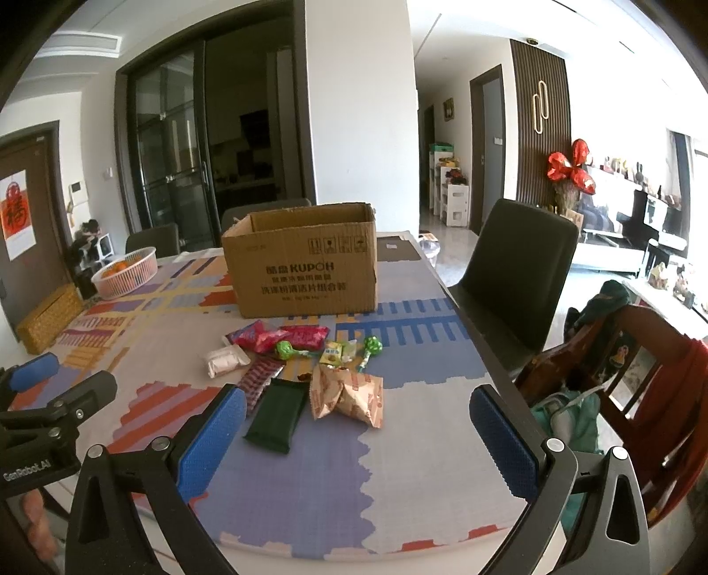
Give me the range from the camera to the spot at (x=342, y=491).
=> Maybe 0.6 ft.
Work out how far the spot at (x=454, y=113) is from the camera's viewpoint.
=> Maybe 10.2 ft.
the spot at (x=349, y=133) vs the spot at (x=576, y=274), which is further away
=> The spot at (x=576, y=274) is the farther one.
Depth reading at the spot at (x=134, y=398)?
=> Approximately 0.9 ft.
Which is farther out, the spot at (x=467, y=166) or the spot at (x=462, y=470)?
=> The spot at (x=467, y=166), by depth.
